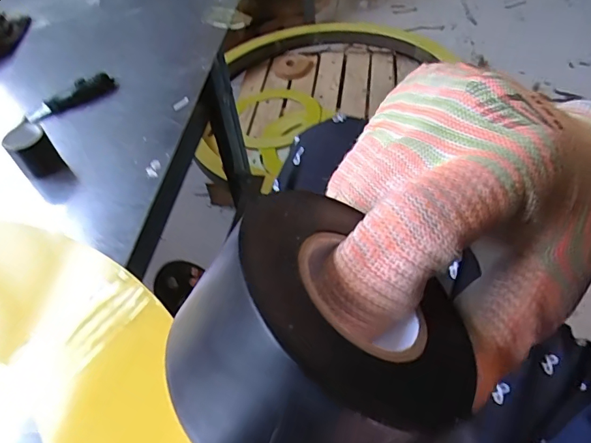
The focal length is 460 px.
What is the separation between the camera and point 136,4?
0.684m

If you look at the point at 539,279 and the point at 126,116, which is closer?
the point at 539,279

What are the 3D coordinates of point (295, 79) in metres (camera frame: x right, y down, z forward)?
(-0.001, -0.518, 1.676)

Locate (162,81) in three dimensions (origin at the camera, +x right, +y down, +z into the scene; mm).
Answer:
(-160, -168, 552)

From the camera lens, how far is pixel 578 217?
0.437 ft

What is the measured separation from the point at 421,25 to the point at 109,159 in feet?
6.511

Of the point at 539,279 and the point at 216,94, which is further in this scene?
the point at 216,94

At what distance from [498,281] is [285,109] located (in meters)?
1.498

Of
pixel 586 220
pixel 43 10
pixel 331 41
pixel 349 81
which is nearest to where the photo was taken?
pixel 586 220

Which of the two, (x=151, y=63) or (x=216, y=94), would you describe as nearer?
(x=151, y=63)

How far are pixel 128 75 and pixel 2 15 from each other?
0.296 m

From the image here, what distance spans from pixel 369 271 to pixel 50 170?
1.398 ft

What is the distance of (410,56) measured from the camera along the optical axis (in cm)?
166.5

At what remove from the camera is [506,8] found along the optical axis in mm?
2207

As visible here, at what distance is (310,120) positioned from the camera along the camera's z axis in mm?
1536

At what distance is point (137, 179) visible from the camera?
436 millimetres

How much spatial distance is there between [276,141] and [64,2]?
787 millimetres

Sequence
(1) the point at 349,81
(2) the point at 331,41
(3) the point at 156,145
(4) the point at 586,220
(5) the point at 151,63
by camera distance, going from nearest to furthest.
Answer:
(4) the point at 586,220 < (3) the point at 156,145 < (5) the point at 151,63 < (1) the point at 349,81 < (2) the point at 331,41

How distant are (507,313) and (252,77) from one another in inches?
67.70

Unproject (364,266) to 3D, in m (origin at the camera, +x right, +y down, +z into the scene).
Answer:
(0.016, 0.011, 0.109)

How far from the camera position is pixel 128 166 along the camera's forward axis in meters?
0.451

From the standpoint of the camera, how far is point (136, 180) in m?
0.435

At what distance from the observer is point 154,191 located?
1.402ft
